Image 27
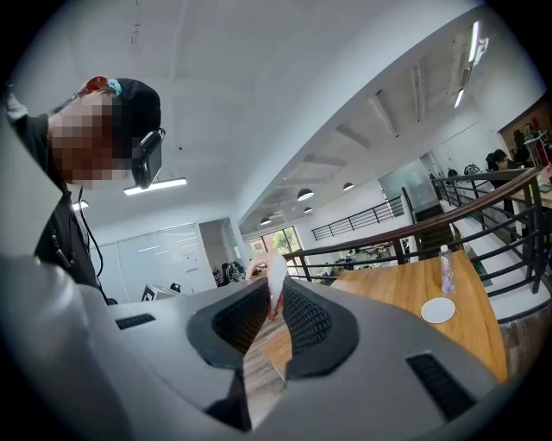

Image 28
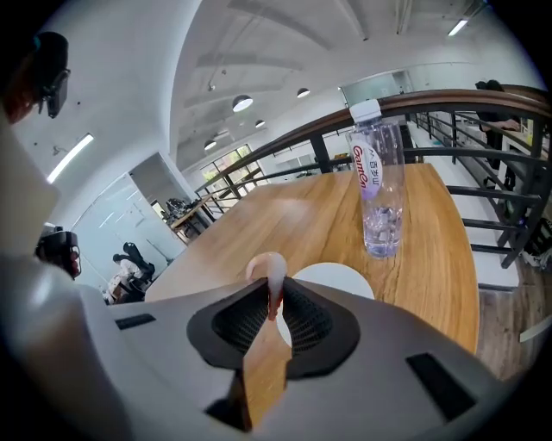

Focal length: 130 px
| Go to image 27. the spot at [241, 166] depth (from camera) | 2.7 m |
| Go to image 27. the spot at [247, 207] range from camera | 2.8 m |
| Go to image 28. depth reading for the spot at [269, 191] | 0.7 m |
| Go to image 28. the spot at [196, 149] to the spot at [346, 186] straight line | 6.2 m |
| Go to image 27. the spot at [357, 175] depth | 5.5 m |
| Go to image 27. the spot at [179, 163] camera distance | 2.4 m |
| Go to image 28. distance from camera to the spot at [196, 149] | 4.6 m |
